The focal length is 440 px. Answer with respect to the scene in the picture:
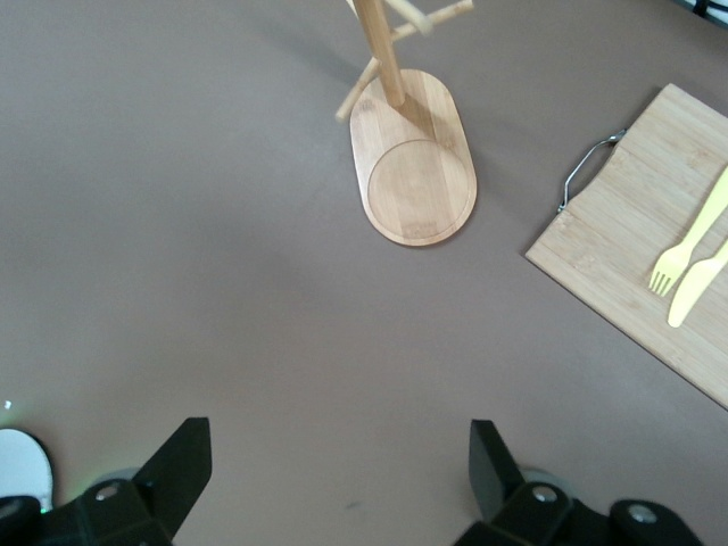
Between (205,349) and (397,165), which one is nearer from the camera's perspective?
(397,165)

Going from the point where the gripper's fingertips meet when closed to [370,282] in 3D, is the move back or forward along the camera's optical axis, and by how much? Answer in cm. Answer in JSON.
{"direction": "forward", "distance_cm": 37.6}

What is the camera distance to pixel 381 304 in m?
0.535

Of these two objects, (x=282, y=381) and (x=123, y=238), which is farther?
(x=123, y=238)

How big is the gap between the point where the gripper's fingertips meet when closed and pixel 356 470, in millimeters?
403

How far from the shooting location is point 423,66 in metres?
0.542

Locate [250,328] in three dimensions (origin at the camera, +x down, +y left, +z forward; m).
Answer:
(0.065, 0.150, 0.566)

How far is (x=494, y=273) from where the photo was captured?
0.512m

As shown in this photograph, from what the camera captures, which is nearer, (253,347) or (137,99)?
(253,347)

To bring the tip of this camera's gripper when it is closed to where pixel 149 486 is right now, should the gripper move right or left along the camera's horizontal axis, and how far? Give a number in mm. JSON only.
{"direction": "left", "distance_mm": 46}

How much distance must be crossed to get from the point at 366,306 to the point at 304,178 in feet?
0.600

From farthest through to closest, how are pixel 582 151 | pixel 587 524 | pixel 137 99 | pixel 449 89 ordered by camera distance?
pixel 137 99, pixel 449 89, pixel 582 151, pixel 587 524

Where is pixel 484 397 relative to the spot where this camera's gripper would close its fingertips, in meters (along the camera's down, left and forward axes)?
(0.075, -0.144, 0.342)

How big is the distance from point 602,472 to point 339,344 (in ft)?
1.069

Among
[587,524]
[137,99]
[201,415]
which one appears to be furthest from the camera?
[137,99]

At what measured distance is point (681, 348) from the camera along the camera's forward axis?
17.95 inches

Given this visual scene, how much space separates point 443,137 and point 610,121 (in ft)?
0.617

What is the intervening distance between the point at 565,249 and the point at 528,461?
0.240 metres

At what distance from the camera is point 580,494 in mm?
481

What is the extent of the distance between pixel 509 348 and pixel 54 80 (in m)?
0.742

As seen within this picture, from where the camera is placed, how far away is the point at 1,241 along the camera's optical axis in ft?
2.133

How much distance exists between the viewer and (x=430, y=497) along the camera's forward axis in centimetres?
51.1

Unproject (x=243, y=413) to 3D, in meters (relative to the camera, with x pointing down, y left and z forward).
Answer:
(0.173, 0.158, 0.562)

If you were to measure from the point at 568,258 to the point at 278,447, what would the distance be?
41.2cm

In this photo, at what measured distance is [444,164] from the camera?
1.707 ft

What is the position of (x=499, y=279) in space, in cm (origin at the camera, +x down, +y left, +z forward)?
(0.2, -15.3, 51.0)

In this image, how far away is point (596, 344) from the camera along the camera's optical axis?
487 millimetres
